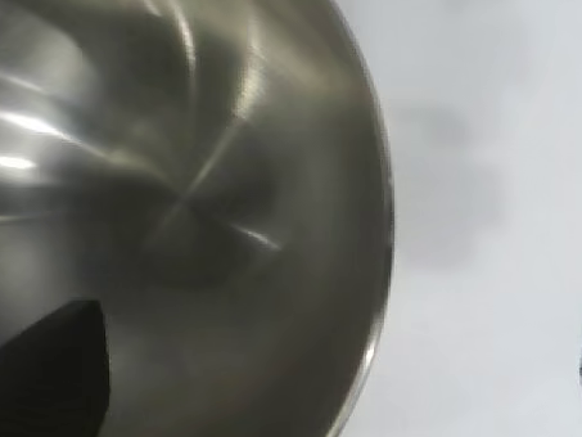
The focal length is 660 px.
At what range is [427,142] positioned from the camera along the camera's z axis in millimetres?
233

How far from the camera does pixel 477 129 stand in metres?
0.228

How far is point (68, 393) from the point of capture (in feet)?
0.362

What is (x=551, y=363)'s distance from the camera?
22.1cm

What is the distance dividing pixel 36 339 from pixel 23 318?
15.2 cm

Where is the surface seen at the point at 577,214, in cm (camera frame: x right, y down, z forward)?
(9.7, -0.1, 21.8)

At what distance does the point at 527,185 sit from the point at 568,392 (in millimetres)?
70

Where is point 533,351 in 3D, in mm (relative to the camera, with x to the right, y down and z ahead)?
(82, 45, 223)

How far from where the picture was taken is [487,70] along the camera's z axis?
8.93 inches

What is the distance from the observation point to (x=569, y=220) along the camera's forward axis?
219mm

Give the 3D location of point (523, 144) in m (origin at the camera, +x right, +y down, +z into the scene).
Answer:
(0.080, -0.026, 0.223)

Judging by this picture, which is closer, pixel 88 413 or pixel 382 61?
pixel 88 413

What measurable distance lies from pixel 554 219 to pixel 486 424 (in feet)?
0.243

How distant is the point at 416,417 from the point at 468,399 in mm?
19

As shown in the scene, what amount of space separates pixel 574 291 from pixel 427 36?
102 millimetres

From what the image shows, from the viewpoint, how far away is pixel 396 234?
0.236 meters

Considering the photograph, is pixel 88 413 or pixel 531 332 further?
pixel 531 332

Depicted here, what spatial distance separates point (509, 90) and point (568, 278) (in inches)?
2.65

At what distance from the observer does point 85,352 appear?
0.116 m

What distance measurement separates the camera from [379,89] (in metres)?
0.239

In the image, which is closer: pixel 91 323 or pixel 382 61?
pixel 91 323
